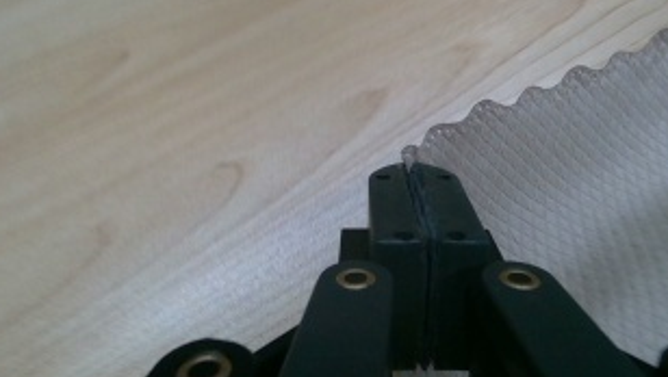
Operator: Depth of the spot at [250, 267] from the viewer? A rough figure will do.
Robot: It's roughly 5 inches from the lens.
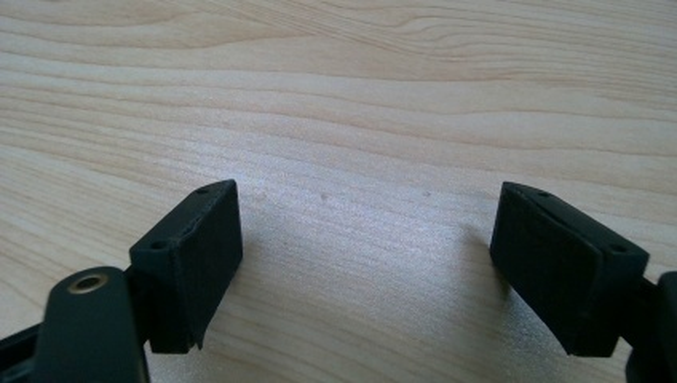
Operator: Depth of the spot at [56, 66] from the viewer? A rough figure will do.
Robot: It's roughly 5 inches from the lens.
